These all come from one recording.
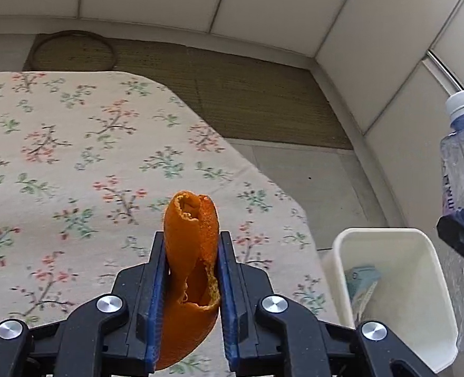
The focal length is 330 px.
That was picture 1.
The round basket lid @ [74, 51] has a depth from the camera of 798 millimetres.
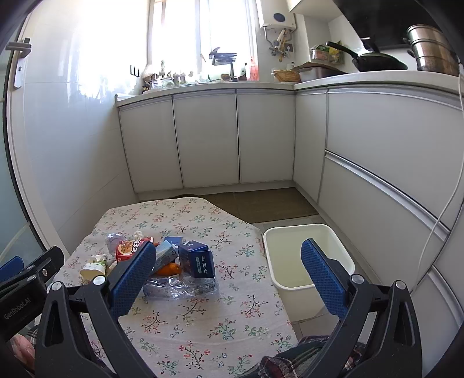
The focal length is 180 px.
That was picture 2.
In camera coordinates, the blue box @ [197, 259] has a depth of 315 millimetres.
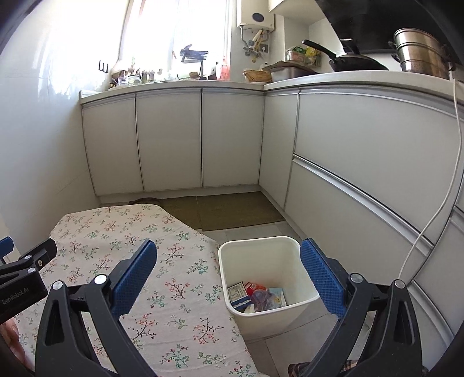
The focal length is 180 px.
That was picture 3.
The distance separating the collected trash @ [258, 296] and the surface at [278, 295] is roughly 71 millimetres.
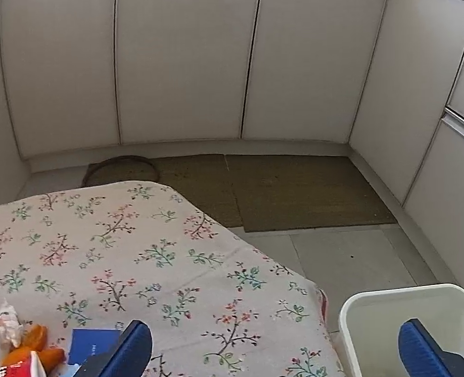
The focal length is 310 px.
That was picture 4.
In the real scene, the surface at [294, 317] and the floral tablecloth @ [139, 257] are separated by 196 millimetres, point to point.
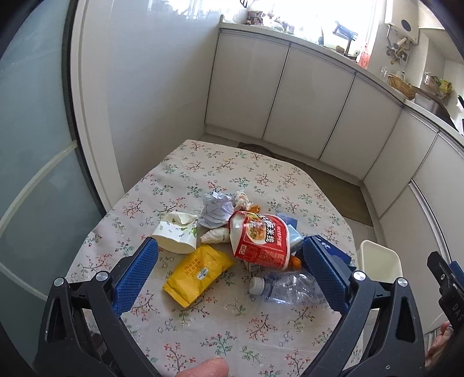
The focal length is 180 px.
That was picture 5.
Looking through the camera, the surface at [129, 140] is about 506 millimetres away.
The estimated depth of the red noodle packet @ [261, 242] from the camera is 266 millimetres.
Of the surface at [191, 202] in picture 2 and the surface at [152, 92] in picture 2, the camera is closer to the surface at [191, 202] in picture 2.
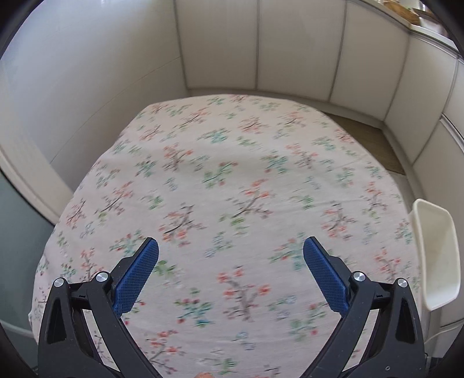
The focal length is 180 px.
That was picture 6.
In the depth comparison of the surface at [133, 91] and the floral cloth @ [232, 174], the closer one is the floral cloth @ [232, 174].
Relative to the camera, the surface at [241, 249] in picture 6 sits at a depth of 190 millimetres.
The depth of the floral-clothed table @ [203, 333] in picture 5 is 217 millimetres.
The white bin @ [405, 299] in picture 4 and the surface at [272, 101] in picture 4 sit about 771 millimetres from each other.
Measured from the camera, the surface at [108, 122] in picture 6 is 435 millimetres away.
